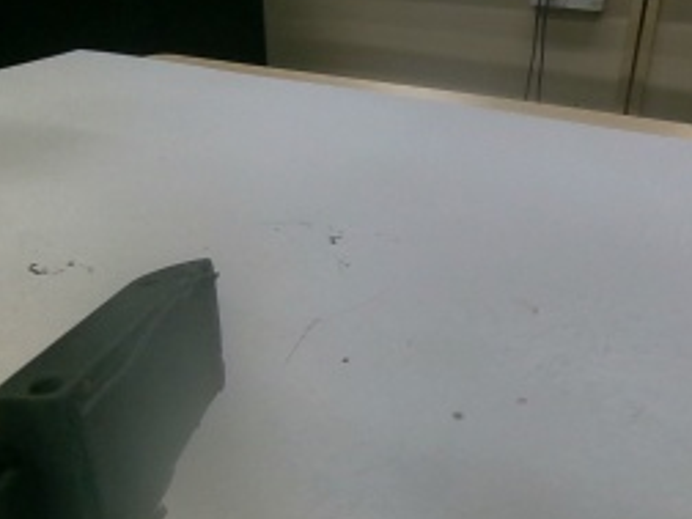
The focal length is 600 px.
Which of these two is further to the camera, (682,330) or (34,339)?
(34,339)

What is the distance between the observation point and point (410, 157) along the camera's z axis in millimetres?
370

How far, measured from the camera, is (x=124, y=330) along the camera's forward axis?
7.7cm

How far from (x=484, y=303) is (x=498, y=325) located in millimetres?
14

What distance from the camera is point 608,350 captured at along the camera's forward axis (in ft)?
0.676

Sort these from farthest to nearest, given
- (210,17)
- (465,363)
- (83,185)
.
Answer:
(210,17)
(83,185)
(465,363)

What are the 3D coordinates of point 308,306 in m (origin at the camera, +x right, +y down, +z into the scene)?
(-0.014, 0.019, 0.244)

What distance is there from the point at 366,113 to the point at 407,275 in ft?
0.737

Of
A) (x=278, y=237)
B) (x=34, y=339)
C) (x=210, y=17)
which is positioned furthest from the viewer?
(x=210, y=17)

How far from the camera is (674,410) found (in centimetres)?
17.9

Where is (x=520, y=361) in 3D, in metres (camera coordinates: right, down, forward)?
(0.062, 0.036, 0.206)

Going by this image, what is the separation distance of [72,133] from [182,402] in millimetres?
401

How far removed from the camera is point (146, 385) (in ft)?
0.257

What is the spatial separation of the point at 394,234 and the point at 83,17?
97.9 centimetres

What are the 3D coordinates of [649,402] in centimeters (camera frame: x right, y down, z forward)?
(9.9, 4.7, 18.3)

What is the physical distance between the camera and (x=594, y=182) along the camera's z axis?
324mm

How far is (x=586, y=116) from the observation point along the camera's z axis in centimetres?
49.8

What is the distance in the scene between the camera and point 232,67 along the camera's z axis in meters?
0.670

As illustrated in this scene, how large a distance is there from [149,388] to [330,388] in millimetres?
128

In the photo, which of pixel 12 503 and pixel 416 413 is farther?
pixel 416 413

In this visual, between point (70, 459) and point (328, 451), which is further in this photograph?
point (328, 451)

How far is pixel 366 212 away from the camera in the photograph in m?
0.309

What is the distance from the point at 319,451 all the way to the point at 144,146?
289 millimetres
